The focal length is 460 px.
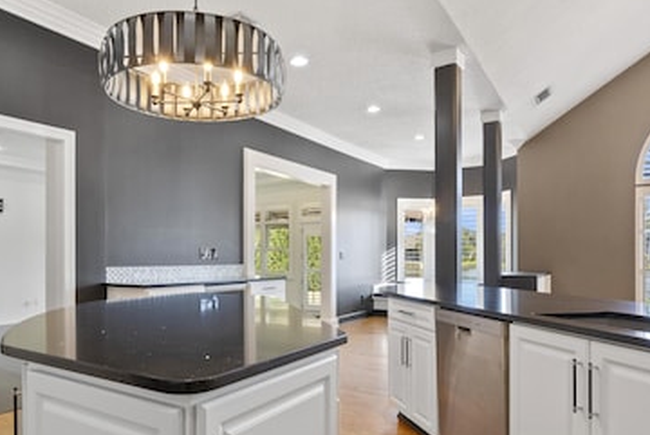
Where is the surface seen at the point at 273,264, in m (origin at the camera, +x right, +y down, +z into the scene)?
(-1.05, 0.95, 8.87)

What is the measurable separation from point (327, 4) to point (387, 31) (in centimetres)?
65

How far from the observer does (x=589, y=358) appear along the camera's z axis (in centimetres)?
171

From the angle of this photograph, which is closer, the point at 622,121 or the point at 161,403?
the point at 161,403

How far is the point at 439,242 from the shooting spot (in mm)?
4079

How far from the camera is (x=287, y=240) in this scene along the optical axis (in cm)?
865

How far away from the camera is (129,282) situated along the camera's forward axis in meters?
3.65

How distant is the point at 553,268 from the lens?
606 cm

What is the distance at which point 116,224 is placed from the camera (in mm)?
3768

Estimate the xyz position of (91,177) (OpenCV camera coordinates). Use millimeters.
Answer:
(-1885, -309, 3532)

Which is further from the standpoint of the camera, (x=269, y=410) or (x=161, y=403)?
(x=269, y=410)

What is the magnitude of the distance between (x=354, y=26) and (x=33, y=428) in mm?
3496

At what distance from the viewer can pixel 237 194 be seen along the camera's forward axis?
5.42m

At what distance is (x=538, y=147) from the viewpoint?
6.34m

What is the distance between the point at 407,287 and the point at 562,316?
1.55 m

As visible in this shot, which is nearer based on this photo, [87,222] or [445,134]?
[87,222]

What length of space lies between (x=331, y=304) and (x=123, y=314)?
18.8ft

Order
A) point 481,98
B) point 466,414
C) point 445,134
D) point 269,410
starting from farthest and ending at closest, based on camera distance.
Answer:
point 481,98, point 445,134, point 466,414, point 269,410

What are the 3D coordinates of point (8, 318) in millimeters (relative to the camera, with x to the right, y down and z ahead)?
(-5255, 1680, 6990)

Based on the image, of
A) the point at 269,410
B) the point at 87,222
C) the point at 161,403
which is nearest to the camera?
the point at 161,403

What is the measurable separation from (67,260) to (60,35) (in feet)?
5.59

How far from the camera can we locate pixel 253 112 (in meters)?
2.49

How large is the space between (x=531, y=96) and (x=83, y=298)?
4517 millimetres
